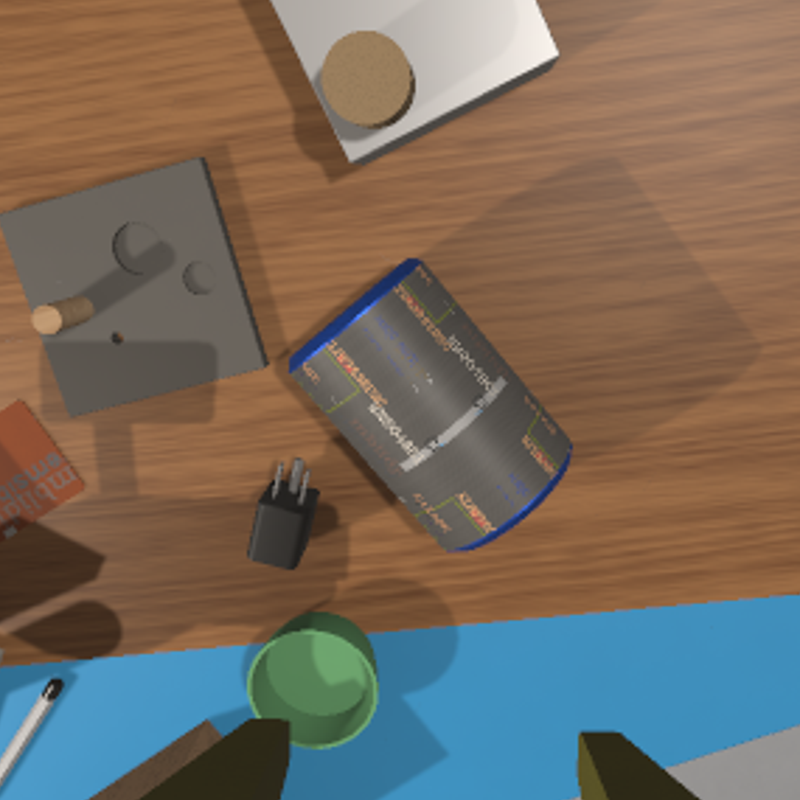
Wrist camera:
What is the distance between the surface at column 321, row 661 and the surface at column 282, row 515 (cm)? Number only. 9.4
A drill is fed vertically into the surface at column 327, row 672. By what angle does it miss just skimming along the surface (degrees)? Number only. 90
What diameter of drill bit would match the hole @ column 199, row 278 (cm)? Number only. 1.6
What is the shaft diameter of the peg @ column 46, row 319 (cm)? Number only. 1.3
